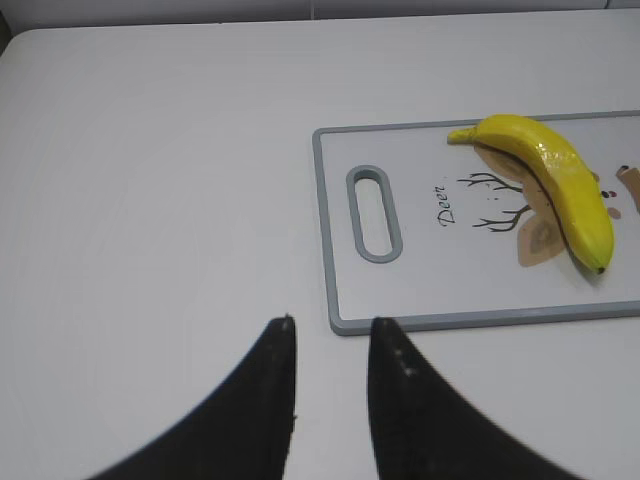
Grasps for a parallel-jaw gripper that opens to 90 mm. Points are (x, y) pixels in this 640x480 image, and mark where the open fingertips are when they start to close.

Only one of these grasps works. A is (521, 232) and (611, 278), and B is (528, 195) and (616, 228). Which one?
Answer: B

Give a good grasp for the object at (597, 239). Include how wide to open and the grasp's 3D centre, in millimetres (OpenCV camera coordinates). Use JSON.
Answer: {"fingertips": [[533, 223], [604, 191]], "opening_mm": 80, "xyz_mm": [215, -16, 430]}

